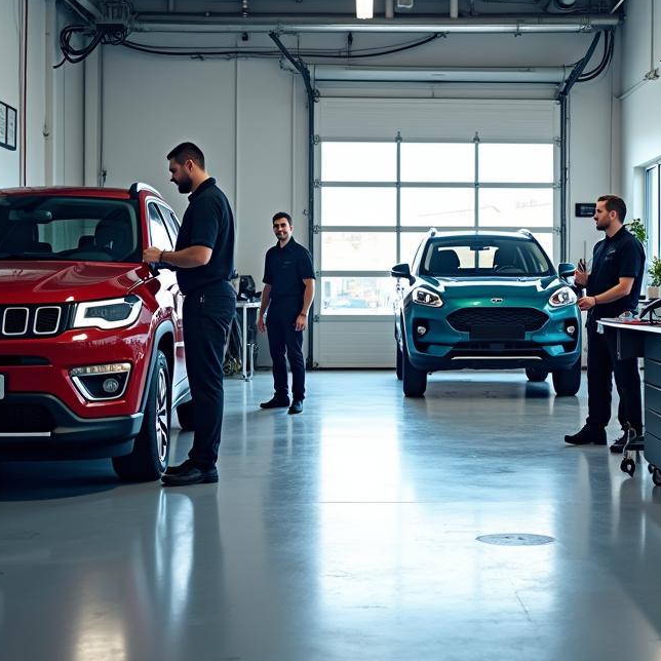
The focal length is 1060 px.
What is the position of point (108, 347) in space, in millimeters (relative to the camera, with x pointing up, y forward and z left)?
(-79, 5111, 1062)

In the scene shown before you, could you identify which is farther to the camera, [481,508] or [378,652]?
[481,508]

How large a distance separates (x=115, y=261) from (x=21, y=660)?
10.2ft

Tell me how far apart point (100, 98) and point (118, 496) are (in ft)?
36.7

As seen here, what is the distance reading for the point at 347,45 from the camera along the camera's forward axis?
1545cm

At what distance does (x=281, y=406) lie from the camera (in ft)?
31.9

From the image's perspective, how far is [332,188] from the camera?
15.7 meters

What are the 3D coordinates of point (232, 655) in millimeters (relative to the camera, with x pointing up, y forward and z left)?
(-908, 3025, 273)

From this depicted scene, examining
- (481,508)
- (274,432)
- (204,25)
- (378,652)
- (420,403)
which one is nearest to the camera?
(378,652)

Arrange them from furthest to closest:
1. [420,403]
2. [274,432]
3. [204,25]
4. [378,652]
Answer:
[204,25], [420,403], [274,432], [378,652]

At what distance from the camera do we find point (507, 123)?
51.2 feet

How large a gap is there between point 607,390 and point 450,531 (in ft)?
8.14

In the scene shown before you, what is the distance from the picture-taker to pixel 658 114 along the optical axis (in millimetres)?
13354

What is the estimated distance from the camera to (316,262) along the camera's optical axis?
15.7 m

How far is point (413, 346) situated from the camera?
383 inches

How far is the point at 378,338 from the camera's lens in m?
15.6

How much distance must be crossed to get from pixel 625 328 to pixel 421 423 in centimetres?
280

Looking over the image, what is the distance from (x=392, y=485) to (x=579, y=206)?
1058cm

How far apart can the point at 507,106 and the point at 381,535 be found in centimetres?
1210

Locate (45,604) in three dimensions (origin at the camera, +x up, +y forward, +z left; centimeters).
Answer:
(-89, 354, 93)

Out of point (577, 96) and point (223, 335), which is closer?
point (223, 335)

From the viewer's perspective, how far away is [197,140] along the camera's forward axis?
606 inches

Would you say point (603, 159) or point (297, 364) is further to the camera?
point (603, 159)
